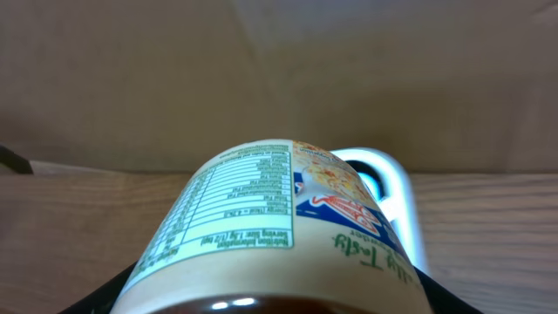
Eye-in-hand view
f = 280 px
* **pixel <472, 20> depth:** 13.2cm
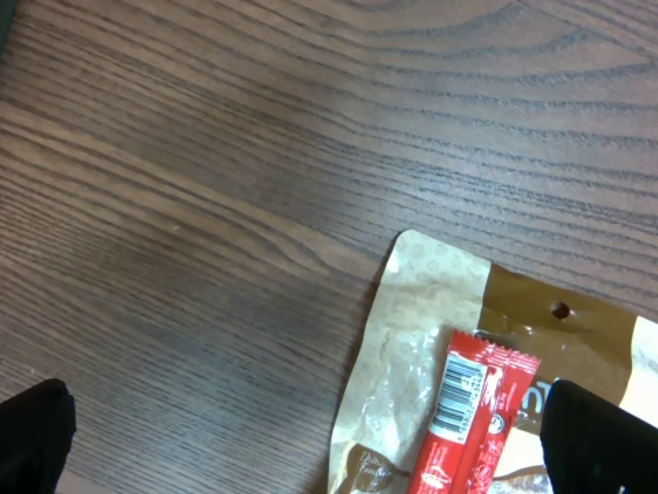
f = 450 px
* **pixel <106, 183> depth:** 19.8cm
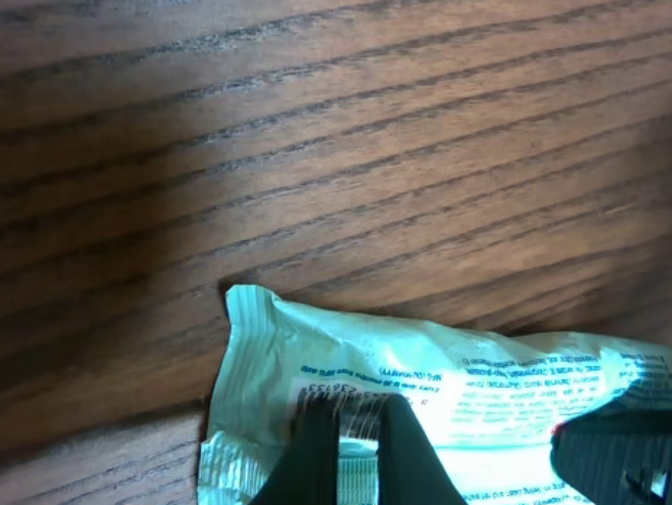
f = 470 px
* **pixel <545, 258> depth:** 12.6cm
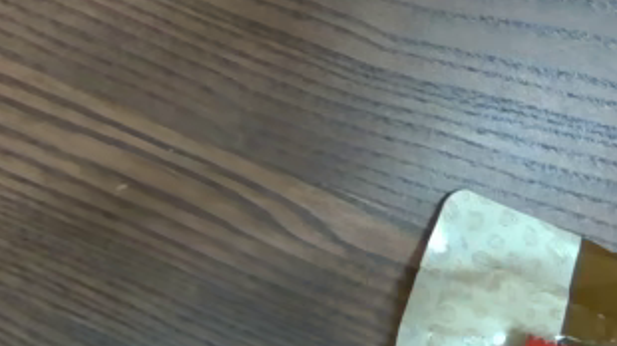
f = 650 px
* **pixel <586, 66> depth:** 19.5cm
